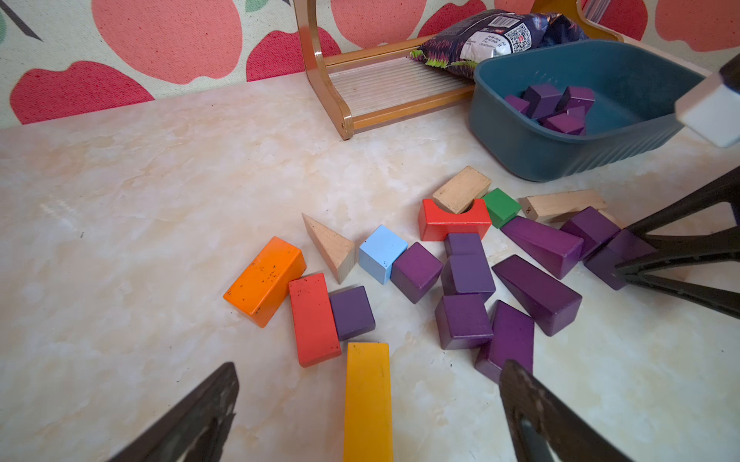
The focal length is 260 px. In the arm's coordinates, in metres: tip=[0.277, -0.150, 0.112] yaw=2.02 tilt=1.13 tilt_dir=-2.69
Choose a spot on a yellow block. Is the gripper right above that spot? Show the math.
Yellow block: pixel (367, 399)
Going straight down, the gripper lands at: (366, 400)
Gap right in the image: about 0.000 m
Gap up in the image: about 0.001 m
Image right, in the arm's axes = (cos(yaw), sin(yaw)) = (cos(2.02), sin(2.02)) = (-0.434, 0.901)
Image up, in the arm's axes = (-sin(yaw), cos(yaw)) = (-0.901, -0.434)
Move = gap right * image right + gap up * image up = 0.000 * (-0.434, 0.901) + 0.001 * (-0.901, -0.434) = (-0.001, 0.000) m
New position = tip + move = (0.277, -0.150) + (-0.001, 0.000) = (0.276, -0.150) m
Distance to move = sqrt((-0.001)^2 + 0.000^2) = 0.001 m
Lined up (within 0.02 m)? 0.001 < 0.02, so yes
